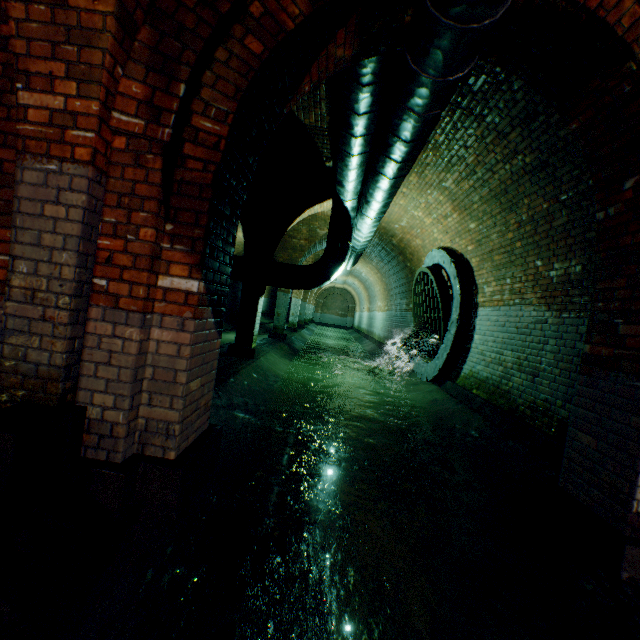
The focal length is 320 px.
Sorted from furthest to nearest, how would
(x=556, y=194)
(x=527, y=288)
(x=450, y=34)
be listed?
(x=527, y=288) > (x=556, y=194) > (x=450, y=34)

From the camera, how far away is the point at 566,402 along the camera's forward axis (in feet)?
12.5

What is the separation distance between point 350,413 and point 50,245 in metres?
5.07

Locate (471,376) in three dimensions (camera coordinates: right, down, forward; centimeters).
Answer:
(297, 111, 628)

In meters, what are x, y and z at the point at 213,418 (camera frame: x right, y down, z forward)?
(-1.27, 1.18, 3.83)

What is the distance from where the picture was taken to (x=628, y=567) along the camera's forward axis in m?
2.10

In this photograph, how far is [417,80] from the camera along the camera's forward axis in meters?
2.82

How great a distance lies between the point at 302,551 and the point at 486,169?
5.57m

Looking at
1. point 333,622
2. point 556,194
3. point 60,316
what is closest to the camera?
point 333,622

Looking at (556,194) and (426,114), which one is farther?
(556,194)

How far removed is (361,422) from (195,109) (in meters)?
4.91

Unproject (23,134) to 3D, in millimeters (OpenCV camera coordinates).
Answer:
(-1833, -1147, 1979)

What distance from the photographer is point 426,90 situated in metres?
2.86

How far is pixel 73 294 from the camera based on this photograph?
2033mm

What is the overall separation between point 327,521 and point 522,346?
12.6ft

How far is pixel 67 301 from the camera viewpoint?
6.64ft

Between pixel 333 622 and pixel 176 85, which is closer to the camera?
pixel 333 622

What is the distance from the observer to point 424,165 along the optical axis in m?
5.99

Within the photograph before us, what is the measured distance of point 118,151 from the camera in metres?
2.08

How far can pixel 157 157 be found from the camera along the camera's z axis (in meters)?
2.08

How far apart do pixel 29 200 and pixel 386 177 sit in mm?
4109

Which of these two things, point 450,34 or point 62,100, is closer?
point 62,100

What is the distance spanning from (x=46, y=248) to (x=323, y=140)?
192 inches
